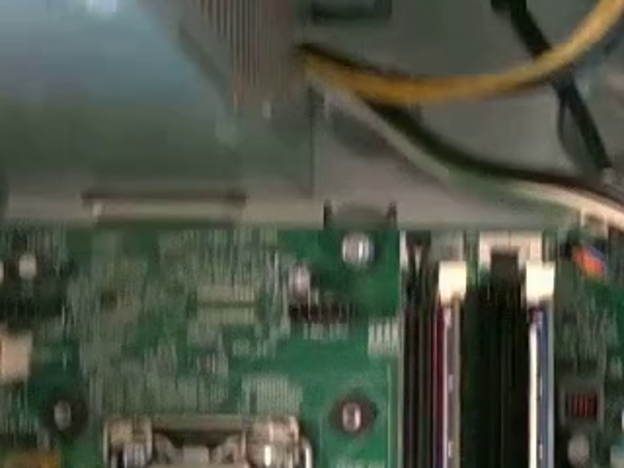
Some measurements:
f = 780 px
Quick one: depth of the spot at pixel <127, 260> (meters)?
0.211 meters.
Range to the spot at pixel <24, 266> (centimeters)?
21.2 centimeters.
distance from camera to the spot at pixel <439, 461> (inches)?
7.3 inches.
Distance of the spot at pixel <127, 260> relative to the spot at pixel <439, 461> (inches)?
3.8 inches.
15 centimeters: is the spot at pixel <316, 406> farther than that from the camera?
Yes.
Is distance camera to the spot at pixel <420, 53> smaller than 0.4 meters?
Yes.
